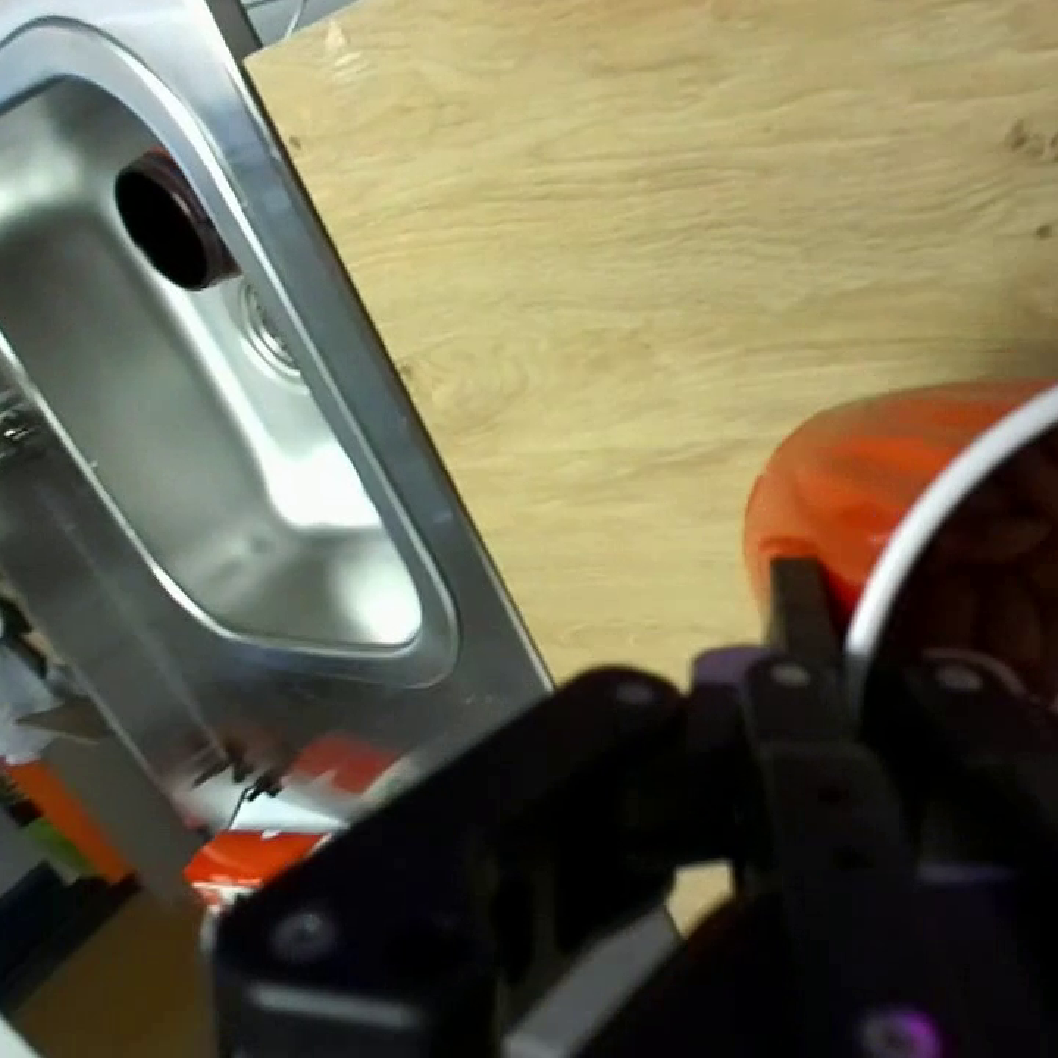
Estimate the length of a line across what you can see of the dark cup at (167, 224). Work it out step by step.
Actual size ≈ 9.4 cm
Edges: (132, 165), (206, 288)
Apparent size = √((206 − 132)² + (288 − 165)²) = 144 px
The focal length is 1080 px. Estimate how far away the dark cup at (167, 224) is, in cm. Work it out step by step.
Distance = focal length × actual size / apparent size = 1080 × 9.4 / 144 = 70.5 cm
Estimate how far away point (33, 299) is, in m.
0.808
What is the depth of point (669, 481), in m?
0.500
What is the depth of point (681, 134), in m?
0.393
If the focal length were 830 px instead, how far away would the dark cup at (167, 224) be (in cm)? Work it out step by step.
Distance = focal length × actual size / apparent size = 830 × 9.4 / 144 = 54.2 cm
